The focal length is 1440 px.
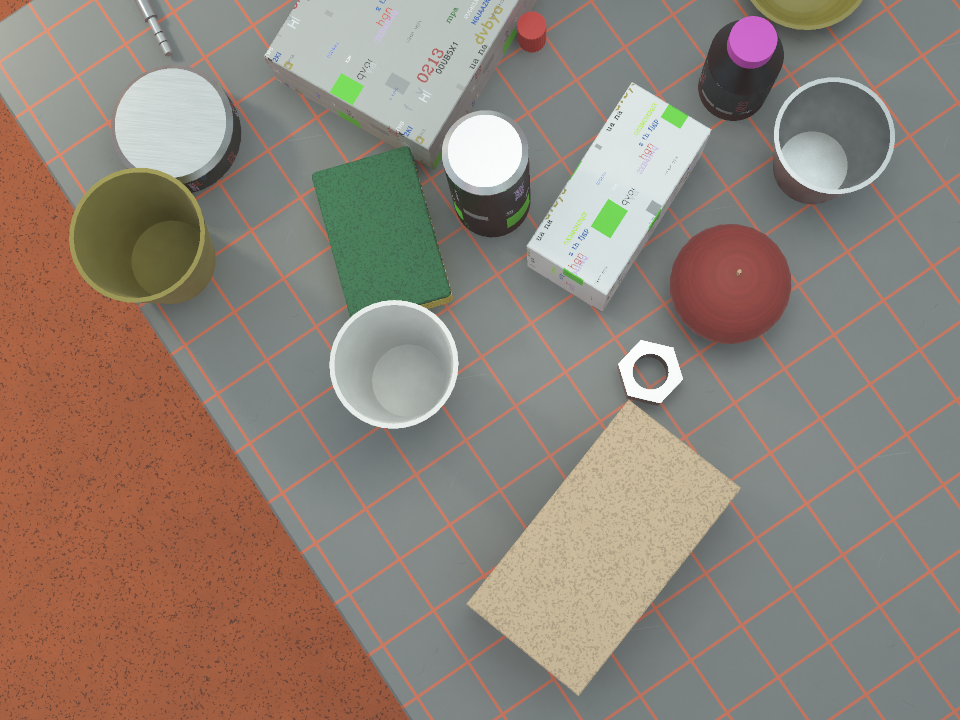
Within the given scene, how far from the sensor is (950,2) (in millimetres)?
1010

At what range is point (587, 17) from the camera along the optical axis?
3.345ft

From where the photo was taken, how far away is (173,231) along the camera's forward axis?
3.314 ft

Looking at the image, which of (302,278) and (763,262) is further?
(302,278)

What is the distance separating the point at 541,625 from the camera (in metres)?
0.886

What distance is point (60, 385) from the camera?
5.353 ft

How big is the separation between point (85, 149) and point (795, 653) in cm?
60.2

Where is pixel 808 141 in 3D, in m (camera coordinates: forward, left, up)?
(0.998, -0.227, 0.151)

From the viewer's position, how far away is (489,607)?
2.914 feet

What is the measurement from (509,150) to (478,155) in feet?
0.062

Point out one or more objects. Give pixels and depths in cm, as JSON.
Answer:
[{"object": "can", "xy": [488, 172], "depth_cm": 87.2}, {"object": "bottle", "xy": [740, 68], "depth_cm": 92.4}]

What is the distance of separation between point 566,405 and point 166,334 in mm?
282

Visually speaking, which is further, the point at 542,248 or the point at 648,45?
the point at 648,45

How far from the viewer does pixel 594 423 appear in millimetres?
985

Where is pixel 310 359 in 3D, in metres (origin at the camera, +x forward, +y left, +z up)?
(0.999, 0.117, 0.000)

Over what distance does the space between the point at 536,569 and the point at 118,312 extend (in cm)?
89.0

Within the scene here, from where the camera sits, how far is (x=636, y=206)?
928 mm

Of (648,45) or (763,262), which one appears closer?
(763,262)
